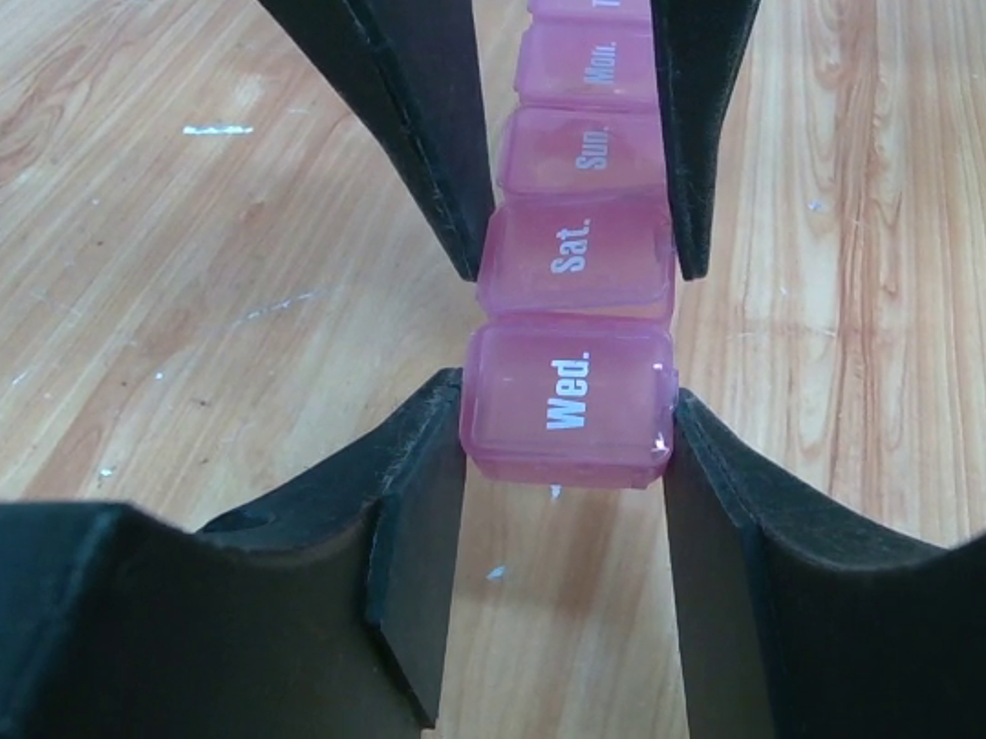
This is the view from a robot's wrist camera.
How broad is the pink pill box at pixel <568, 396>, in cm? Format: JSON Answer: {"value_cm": 4}
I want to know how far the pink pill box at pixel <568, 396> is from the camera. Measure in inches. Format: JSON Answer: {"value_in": 5}
